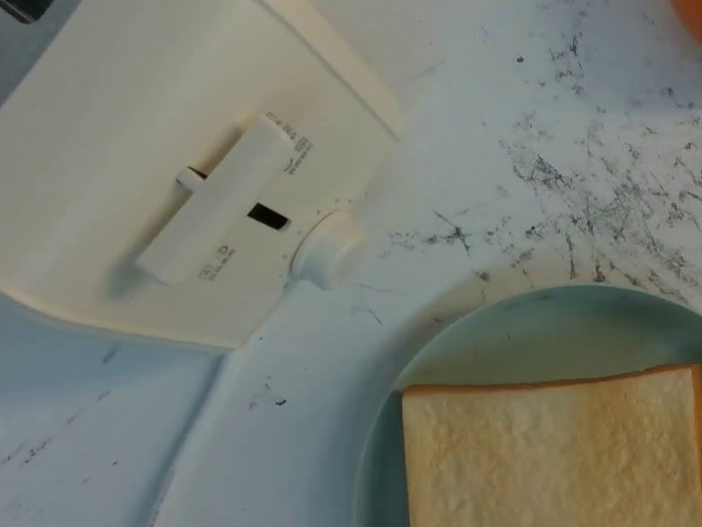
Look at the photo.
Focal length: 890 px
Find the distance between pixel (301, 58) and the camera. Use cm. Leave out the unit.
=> 25.0
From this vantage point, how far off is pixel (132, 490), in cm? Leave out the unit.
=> 38.8
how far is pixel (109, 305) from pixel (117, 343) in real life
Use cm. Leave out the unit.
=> 14.4
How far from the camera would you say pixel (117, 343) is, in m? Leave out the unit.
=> 0.400
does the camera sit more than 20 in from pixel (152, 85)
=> No
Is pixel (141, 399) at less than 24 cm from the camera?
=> No
